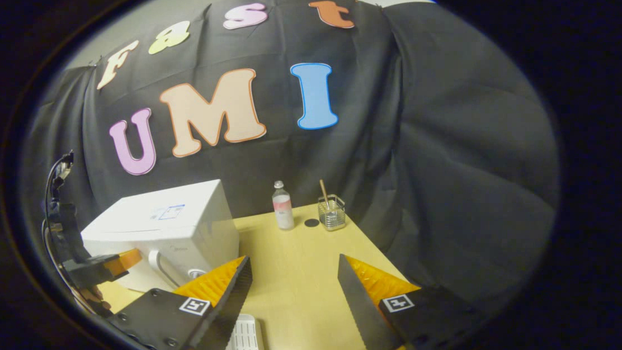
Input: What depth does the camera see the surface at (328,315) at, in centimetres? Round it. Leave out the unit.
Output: 26
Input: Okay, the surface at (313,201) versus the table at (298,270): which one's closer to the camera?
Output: table at (298,270)
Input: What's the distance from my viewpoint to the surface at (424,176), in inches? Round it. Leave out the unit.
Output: 26
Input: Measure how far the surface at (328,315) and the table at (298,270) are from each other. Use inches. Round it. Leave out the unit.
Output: 7
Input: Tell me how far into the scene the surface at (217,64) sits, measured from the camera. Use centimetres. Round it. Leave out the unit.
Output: 45
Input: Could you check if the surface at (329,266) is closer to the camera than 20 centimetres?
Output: no
